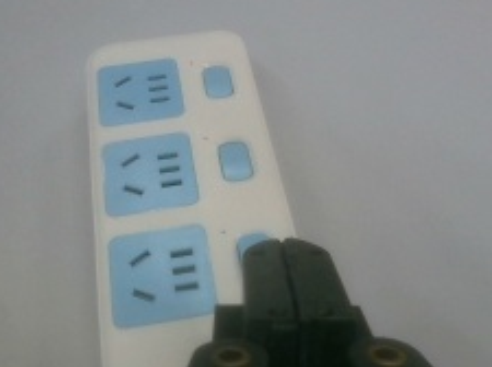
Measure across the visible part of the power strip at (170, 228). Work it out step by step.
True size ≈ 7.0 cm
Endpoints: (96, 232), (292, 222)
Size in the image = √((292 − 96)² + (232 − 222)²) = 196 px
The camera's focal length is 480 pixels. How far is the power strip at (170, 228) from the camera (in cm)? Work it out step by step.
Depth = focal length × true size / size in the image = 480 × 7.0 / 196 = 17.1 cm
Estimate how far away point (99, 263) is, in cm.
16.3
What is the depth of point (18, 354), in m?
0.18
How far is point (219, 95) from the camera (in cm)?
19.7
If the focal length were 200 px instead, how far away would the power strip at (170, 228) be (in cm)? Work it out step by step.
Depth = focal length × true size / size in the image = 200 × 7.0 / 196 = 7.1 cm
